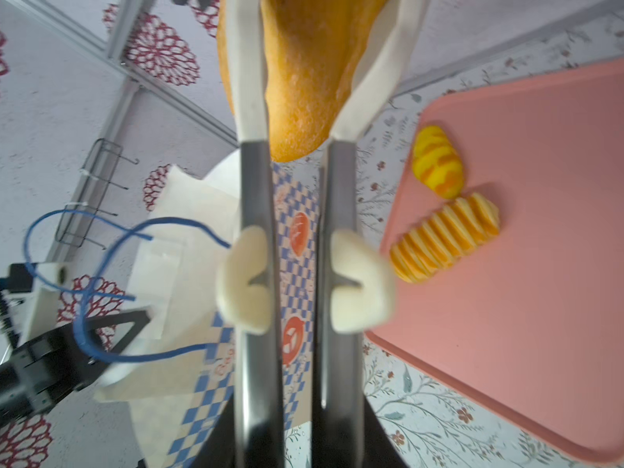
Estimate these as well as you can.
**Question:** Tell me the distance between the camera and the point at x=603, y=53. Report lengths in cm.
**Answer:** 31.9 cm

**Question:** Tell me the distance between the camera and the point at x=125, y=73. Report lengths in cm.
**Answer:** 63.7 cm

**Question:** Tell me the distance between the camera and the point at x=495, y=96. Report lengths in cm.
**Answer:** 38.1 cm

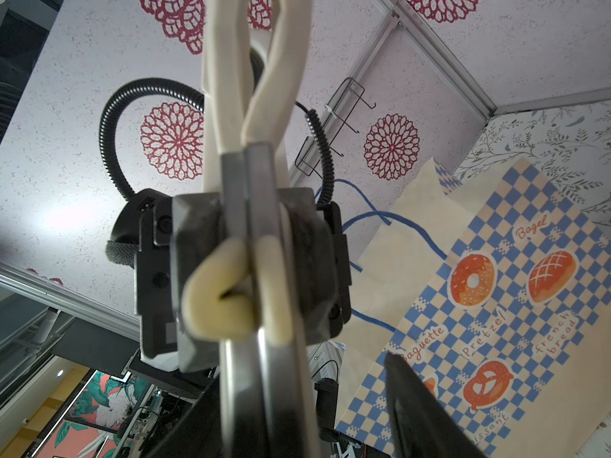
**Question:** Tell me the distance between the camera and the point at x=244, y=395. Report lengths in cm.
**Answer:** 5.2 cm

**Question:** Tell me the distance between the camera and the point at x=537, y=76. Report lengths in cm.
**Answer:** 53.1 cm

**Question:** Tell me the distance between the camera and the point at x=608, y=61. Report lengths in cm.
**Answer:** 41.7 cm

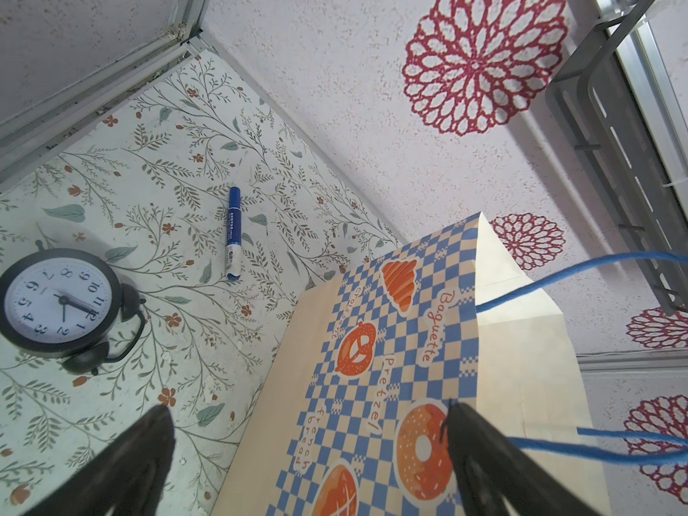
**Question:** Tell me the distance between the camera and the point at x=491, y=476. Report lengths in cm.
**Answer:** 7.7 cm

**Question:** Tell me the distance between the camera and the point at x=179, y=307. Report lengths in cm.
**Answer:** 31.9 cm

**Question:** Tell me the distance between the camera and the point at x=283, y=456. Report lengths in cm.
**Answer:** 25.7 cm

